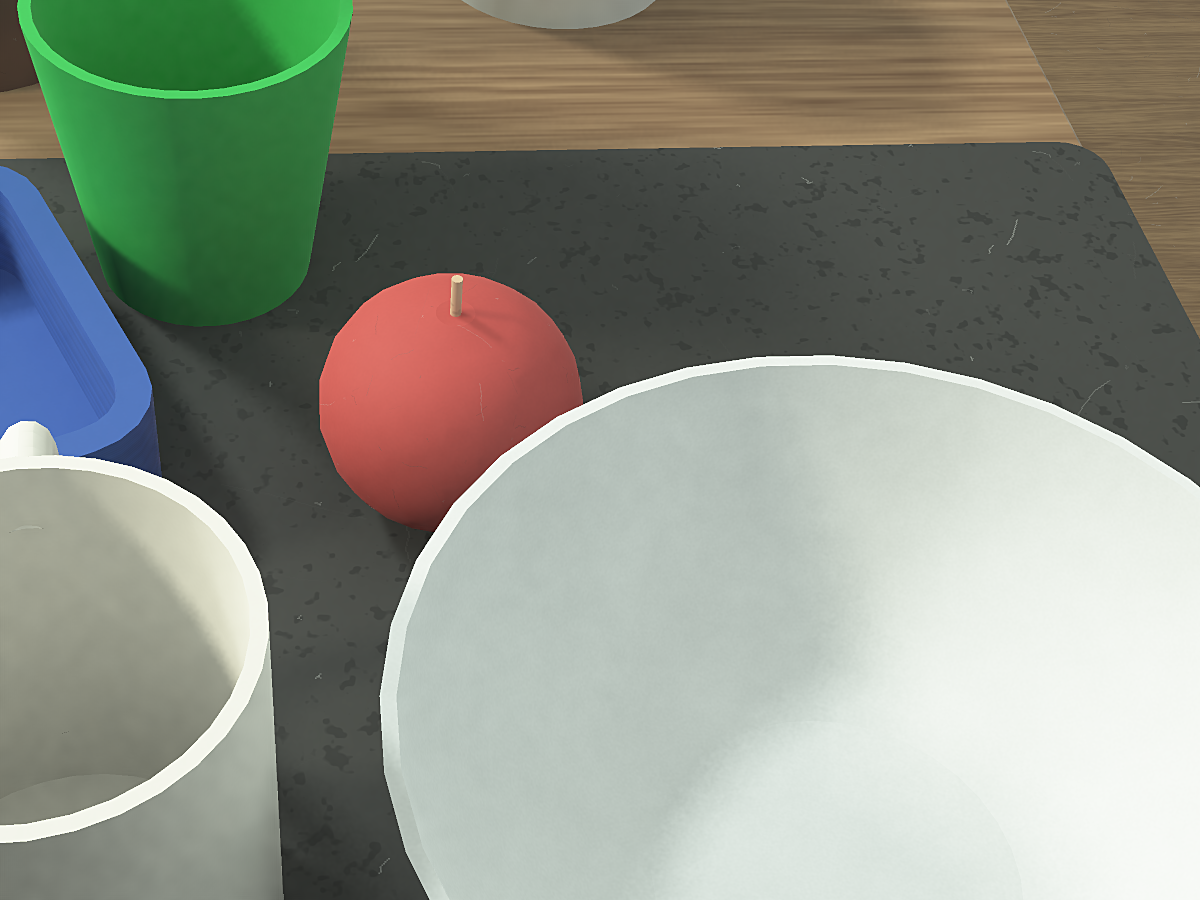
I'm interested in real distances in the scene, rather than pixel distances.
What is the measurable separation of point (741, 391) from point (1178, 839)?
0.130m

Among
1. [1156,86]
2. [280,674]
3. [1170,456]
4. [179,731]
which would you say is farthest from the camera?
[1156,86]

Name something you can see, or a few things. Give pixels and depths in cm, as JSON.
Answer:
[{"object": "mug", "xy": [129, 689], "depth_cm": 37.3}]

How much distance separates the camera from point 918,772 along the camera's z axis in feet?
1.358

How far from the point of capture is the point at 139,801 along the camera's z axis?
0.284 metres

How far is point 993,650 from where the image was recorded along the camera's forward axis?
0.424m

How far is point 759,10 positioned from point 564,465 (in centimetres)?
27.7

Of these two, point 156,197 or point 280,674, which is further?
point 156,197

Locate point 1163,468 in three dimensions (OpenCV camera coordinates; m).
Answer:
(0.120, 0.004, 0.403)

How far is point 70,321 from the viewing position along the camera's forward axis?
45.8cm

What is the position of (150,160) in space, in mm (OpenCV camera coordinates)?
(-106, -68, 447)

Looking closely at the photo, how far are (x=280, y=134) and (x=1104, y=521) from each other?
211 mm

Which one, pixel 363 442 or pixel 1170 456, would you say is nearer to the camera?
pixel 363 442

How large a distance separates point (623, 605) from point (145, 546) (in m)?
0.116

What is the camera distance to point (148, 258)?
0.477 meters

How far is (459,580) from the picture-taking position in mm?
378

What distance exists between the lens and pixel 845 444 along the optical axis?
1.393 ft

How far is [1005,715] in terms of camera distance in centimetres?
42.0
